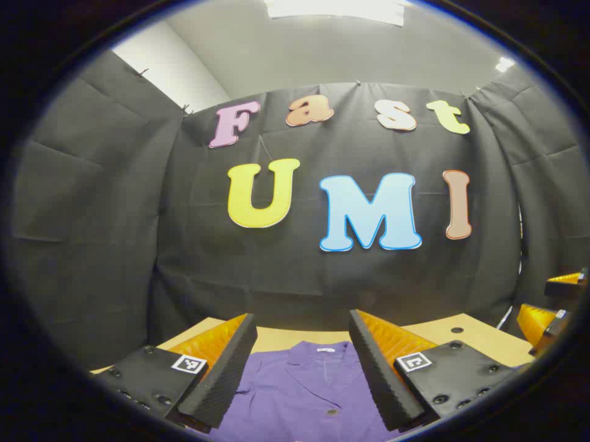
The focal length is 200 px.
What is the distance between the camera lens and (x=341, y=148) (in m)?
0.776

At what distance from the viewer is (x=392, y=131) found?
72.3 centimetres

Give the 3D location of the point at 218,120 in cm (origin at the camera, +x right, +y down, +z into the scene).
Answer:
(-46.9, -69.8, 98.5)

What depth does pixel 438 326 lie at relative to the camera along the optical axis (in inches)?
19.88

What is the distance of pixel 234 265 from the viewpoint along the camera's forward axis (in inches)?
31.28

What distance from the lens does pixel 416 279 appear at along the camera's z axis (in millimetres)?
633

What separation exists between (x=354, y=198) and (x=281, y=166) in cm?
35.1

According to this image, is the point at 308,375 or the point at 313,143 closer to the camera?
the point at 308,375

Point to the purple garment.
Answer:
(303, 393)

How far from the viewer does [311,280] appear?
71.9 centimetres

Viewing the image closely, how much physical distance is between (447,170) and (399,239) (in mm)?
431

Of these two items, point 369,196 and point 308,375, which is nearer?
point 308,375

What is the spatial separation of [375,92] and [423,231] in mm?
851

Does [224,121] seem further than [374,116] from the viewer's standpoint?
Yes

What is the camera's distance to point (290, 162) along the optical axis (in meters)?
0.820

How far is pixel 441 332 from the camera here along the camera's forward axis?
0.452m

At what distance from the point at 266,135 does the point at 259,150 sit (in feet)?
0.334

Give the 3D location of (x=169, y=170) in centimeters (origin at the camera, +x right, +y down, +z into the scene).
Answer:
(-76.9, -35.3, 99.8)
